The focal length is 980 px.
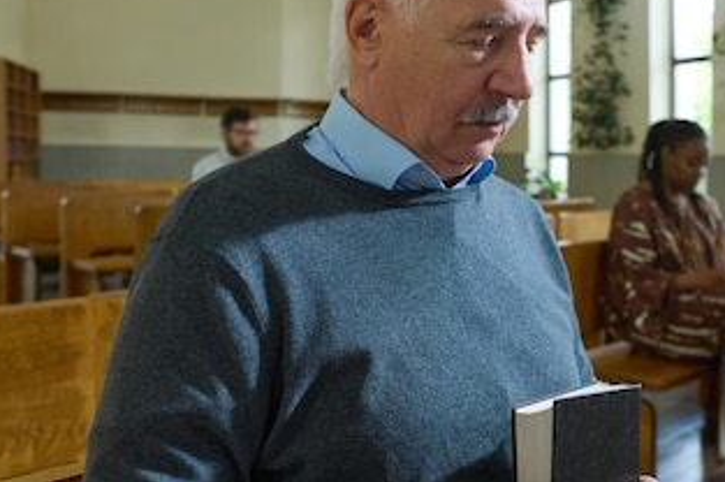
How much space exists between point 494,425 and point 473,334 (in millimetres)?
93

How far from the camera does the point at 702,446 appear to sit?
3.43 metres

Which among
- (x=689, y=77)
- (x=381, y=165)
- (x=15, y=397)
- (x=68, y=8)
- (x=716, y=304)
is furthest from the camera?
(x=68, y=8)

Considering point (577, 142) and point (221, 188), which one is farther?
point (577, 142)

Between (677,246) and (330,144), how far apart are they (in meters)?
2.32

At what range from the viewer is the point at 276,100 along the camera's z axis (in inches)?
399

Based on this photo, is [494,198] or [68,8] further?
[68,8]

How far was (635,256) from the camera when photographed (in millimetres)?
3135

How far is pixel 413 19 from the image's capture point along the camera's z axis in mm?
1016

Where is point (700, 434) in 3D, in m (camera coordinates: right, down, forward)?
(1.27, 0.72, 3.56)

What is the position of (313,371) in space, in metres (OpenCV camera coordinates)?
(-0.04, 0.12, 0.88)

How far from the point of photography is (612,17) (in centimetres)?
767

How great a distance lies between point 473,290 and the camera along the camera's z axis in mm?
1000

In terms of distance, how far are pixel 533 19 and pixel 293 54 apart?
9375 millimetres

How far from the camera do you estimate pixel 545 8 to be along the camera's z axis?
1.05 meters

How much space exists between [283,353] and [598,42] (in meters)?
7.33

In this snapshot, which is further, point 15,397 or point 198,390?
point 15,397

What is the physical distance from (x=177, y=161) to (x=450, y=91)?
918 centimetres

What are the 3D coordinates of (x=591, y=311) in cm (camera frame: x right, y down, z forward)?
(81, 25, 339)

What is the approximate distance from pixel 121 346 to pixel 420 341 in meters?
0.27

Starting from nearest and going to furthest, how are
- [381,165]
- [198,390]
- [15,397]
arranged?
1. [198,390]
2. [381,165]
3. [15,397]

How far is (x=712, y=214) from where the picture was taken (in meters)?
3.29

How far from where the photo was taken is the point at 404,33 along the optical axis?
3.36 ft
